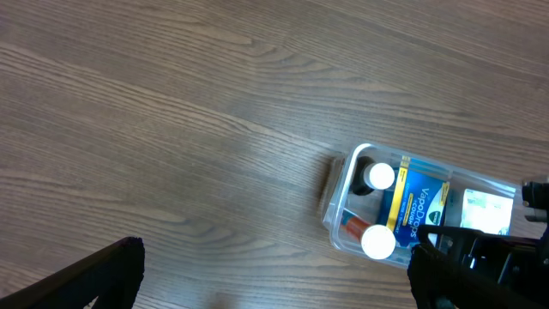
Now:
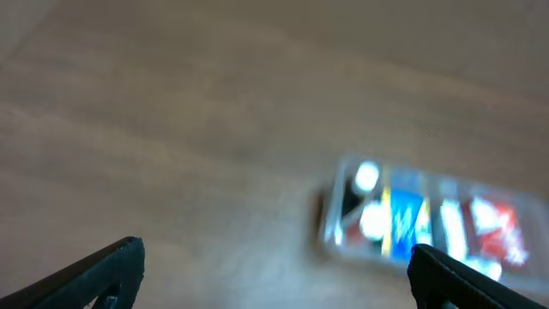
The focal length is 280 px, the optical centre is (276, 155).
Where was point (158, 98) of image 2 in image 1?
[137, 20]
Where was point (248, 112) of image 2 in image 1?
[252, 44]
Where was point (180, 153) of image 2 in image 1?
[168, 100]
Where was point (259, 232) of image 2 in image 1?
[256, 199]
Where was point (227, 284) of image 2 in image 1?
[220, 249]
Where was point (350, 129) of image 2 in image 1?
[381, 74]
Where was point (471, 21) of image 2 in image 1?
out of view
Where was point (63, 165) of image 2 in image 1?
[35, 111]
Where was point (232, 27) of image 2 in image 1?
out of view
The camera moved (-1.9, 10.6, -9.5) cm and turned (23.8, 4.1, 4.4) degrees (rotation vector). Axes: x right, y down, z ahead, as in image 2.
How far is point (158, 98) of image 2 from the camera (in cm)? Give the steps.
Match in image 1: (137, 20)
Lens distortion: small
Without the rotation = (137, 20) rotated by (-23.8, -4.1, -4.4) degrees = (121, 154)
Parallax in y = 154 - 98 = 56 px
Pixels from centre = 154 - 155 = -1 px
Depth = (focal length * move down - pixels from centre * move ahead) / parallax = (280 * 10.6 - (-1) * (-9.5)) / 56 = (2968 - 9.5) / 56 = 2958.5 / 56 = 52.8 cm
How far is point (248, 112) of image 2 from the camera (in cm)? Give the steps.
Match in image 1: (252, 44)
Lens distortion: small
Without the rotation = (252, 44) rotated by (-23.8, -4.1, -4.4) degrees = (230, 168)
Parallax in y = 168 - 112 = 56 px
Pixels from centre = 168 - 155 = 13 px
Depth = (focal length * move down - pixels from centre * move ahead) / parallax = (280 * 10.6 - 13 * (-9.5)) / 56 = (2968 - (-123.5)) / 56 = 3091.5 / 56 = 55.2 cm
